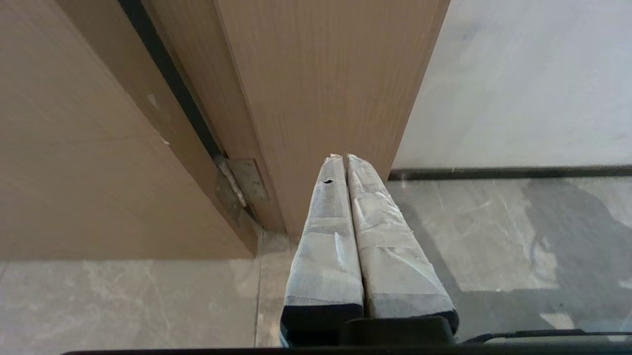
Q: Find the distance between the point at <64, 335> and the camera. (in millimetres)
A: around 695 millimetres
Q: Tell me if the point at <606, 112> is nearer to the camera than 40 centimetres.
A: no
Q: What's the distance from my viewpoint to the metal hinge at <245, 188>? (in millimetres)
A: around 583 millimetres
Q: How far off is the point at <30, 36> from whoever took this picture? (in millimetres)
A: around 220 millimetres
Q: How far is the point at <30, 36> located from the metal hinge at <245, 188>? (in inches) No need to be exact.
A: around 15 inches
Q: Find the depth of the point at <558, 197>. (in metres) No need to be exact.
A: around 0.82 metres
